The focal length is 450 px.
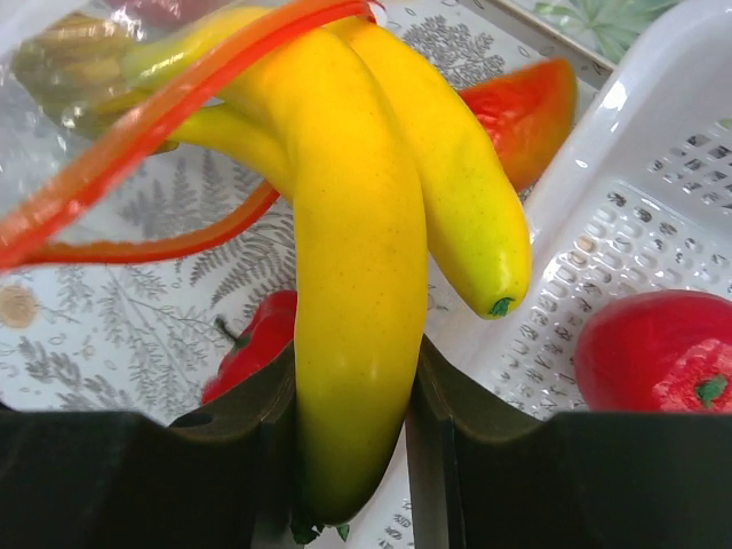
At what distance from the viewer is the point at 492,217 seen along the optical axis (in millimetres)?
119

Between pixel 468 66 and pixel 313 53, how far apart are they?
0.160 metres

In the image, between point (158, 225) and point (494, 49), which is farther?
point (158, 225)

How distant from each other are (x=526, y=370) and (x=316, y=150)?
0.199 meters

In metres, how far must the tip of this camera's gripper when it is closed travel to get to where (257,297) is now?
0.134

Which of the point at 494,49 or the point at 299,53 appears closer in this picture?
the point at 299,53

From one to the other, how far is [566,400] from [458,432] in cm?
21.7

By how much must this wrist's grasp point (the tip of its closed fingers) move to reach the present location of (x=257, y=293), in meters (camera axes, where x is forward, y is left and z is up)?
(0.118, 0.063, 0.011)

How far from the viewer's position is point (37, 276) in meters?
0.282

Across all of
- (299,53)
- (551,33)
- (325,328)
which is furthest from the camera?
(551,33)

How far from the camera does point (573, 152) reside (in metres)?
0.145

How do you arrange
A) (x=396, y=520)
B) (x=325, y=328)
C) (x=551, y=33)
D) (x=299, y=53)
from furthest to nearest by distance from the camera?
(x=396, y=520) → (x=551, y=33) → (x=299, y=53) → (x=325, y=328)

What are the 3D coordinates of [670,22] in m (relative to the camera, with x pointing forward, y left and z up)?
(0.139, -0.095, 0.081)

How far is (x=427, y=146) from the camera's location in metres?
0.123

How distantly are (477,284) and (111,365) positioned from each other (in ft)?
0.832

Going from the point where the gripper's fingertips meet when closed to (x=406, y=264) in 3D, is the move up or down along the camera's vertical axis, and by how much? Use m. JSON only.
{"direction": "up", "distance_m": 0.022}

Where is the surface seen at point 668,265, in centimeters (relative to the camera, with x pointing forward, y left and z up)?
(24.2, -16.5, 0.7)

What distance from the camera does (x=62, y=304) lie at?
28.1cm

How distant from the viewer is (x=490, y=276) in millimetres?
119

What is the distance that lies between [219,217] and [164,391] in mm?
114

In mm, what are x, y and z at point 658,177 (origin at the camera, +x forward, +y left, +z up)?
(232, -152, 53)

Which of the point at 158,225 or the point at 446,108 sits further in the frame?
the point at 158,225

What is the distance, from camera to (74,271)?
0.914ft

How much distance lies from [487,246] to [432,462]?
0.064 meters

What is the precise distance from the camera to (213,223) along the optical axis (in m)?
0.267

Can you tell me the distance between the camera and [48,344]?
284 mm

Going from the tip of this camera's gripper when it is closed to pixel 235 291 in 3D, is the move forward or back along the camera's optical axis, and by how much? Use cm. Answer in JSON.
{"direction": "forward", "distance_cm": 12.0}
